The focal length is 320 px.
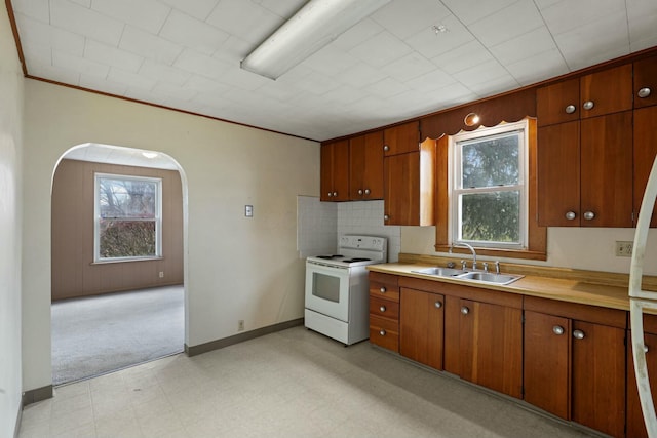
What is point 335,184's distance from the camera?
13.4 ft

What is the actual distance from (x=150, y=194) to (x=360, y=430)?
5784 millimetres

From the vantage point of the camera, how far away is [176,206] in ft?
21.0

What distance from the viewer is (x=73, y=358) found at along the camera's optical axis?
3094 millimetres

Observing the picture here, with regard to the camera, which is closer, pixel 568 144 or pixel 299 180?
pixel 568 144

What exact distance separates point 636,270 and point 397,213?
2314 mm

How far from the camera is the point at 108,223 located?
572 cm

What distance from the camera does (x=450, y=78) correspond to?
2.36 m

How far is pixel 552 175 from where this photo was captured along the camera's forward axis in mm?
2363

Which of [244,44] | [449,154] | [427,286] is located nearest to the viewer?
[244,44]

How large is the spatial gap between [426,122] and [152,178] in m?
5.21

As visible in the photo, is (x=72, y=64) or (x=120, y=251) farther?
(x=120, y=251)

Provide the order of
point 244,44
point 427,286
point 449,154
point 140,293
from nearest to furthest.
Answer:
point 244,44
point 427,286
point 449,154
point 140,293

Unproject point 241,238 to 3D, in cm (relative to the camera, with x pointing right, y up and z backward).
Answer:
(-94, -21, -351)

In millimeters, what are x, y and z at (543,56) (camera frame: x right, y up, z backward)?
(1349, 1017, -2027)

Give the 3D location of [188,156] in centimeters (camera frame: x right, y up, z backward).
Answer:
(-136, 61, -313)

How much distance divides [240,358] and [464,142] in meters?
3.07

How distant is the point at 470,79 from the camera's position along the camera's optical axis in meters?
2.37

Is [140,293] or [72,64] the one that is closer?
[72,64]

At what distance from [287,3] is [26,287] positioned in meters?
2.61

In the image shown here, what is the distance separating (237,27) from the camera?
1.75m

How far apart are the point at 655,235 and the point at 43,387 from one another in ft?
14.7

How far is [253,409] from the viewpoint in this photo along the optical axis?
2.28m
